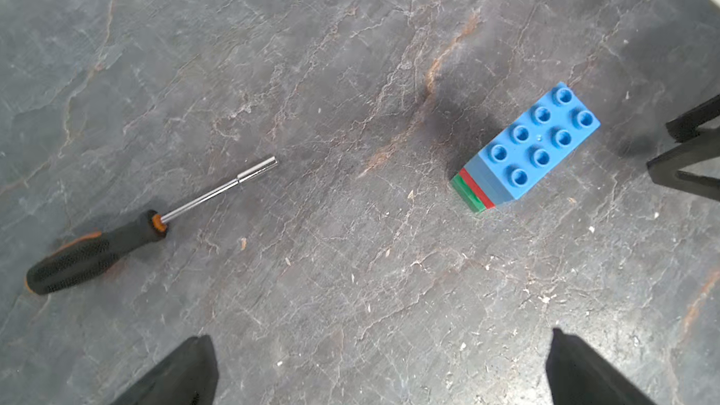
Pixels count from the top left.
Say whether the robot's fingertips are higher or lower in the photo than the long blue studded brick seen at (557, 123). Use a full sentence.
The robot's fingertips are lower in the photo.
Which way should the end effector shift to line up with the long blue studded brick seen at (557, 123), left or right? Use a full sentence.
For alignment with the long blue studded brick seen at (557, 123), the direction of travel is right.
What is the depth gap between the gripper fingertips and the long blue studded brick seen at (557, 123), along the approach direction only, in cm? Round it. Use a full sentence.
In the pointing direction, the distance still to close between the jaws and the long blue studded brick seen at (557, 123) is 12 centimetres.
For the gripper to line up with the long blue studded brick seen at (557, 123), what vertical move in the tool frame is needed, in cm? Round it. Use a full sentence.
On the wrist cam picture, the long blue studded brick seen at (557, 123) is away from where the fingers aim, vertically, by 2 centimetres up.
